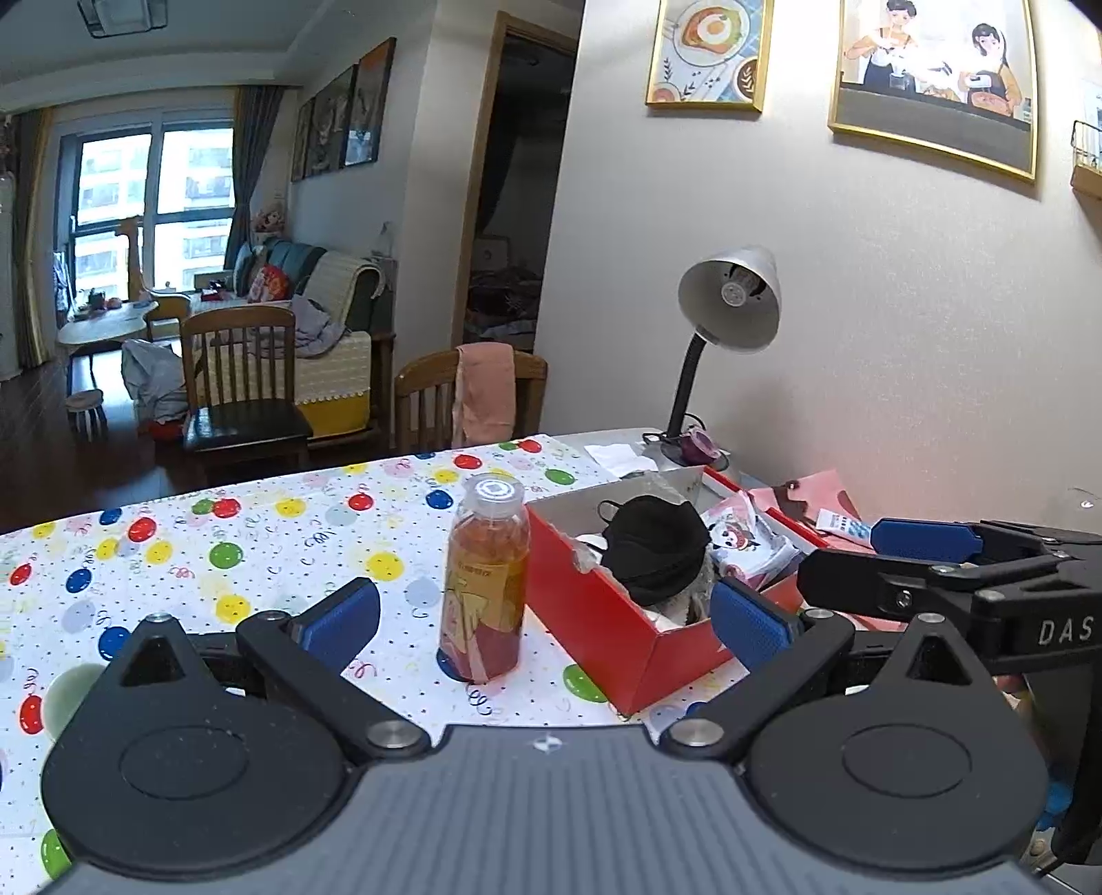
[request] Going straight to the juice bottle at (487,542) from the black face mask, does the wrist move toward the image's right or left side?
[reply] left
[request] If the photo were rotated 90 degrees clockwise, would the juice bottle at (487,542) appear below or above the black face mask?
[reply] above
